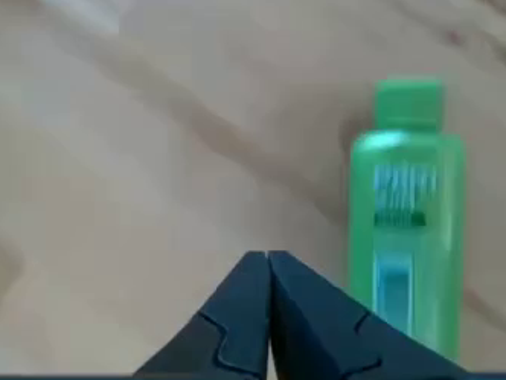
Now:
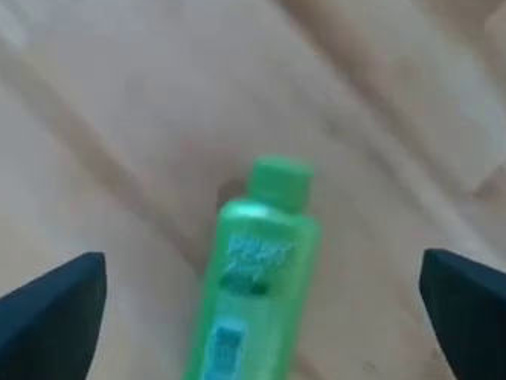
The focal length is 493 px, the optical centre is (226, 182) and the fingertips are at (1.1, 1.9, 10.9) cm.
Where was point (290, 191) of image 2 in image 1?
[423, 111]
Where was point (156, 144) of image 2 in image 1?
[262, 98]
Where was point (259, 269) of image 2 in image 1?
[413, 198]
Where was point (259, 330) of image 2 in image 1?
[424, 264]
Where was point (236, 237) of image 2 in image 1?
[381, 170]
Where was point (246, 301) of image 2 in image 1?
[405, 235]
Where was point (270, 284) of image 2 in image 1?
[427, 212]
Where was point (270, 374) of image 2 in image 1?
[441, 310]
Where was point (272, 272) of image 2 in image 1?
[427, 199]
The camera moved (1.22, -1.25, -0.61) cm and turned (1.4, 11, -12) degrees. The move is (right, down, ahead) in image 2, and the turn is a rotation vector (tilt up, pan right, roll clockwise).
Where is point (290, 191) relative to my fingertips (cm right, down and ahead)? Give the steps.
In image 1: (423, 111)
Lens distortion: small
With the camera's turn undone = (423, 111) rotated by (-1.4, -11, 12) degrees = (329, 157)
Shift in x = 329 - 290 = 39 px
Pixels from centre = 329 - 226 = 103 px
Depth = (focal length * move right - pixels from centre * move ahead) / shift = (493 * 1.22 - 103 * (-0.61)) / 39 = (601.46 - (-62.83)) / 39 = 664.29 / 39 = 17.0 cm
Right of the camera = (x - centre x) * depth / focal length = (290 - 226) * 17.0 / 493 = 2.2 cm
Down from the camera = (y - centre y) * depth / focal length = (191 - 182) * 17.0 / 493 = 0.3 cm
From the fingertips = (right, down, depth) - fingertips = (2.2, 0.3, 17.0) - (1.1, 1.9, 10.9) = (1.1, -1.6, 6.1) cm
Would the fingertips close on that exact spot? no
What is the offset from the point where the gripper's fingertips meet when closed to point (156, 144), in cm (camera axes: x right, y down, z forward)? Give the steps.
In image 1: (262, 98)
Lens distortion: small
With the camera's turn undone = (262, 98) rotated by (-1.4, -11, 12) degrees = (183, 110)
Shift in y = 110 - 144 = -34 px
Pixels from centre = 110 - 182 = -72 px
Depth = (focal length * move down - pixels from centre * move ahead) / shift = (493 * (-1.25) - (-72) * (-0.61)) / (-34) = (-616.25 - 43.92) / (-34) = -660.17 / (-34) = 19.4 cm
Right of the camera = (x - centre x) * depth / focal length = (156 - 226) * 19.4 / 493 = -2.8 cm
Down from the camera = (y - centre y) * depth / focal length = (144 - 182) * 19.4 / 493 = -1.5 cm
From the fingertips = (right, down, depth) - fingertips = (-2.8, -1.5, 19.4) - (1.1, 1.9, 10.9) = (-3.9, -3.4, 8.5) cm
Would the fingertips close on that exact spot? no
